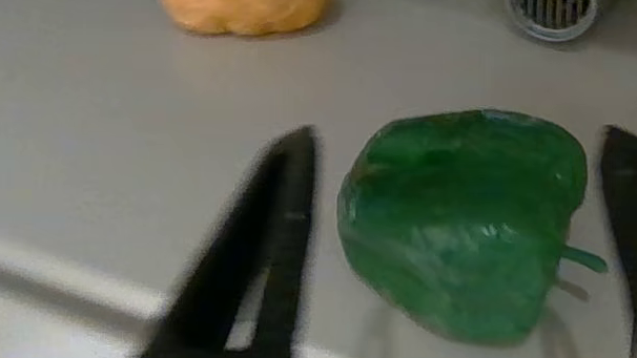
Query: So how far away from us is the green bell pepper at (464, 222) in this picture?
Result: Roughly 6.8 inches.
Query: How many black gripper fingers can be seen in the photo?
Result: Two black gripper fingers can be seen.
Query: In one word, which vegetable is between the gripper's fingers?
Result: Pepper
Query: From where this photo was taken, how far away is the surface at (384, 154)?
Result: It's roughly 7.7 inches from the lens.
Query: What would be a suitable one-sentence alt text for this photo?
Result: A shiny green bell pepper lies on a pale surface between the dark fingers of a gripper.
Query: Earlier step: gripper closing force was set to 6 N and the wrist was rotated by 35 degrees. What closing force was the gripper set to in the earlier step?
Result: 6 N
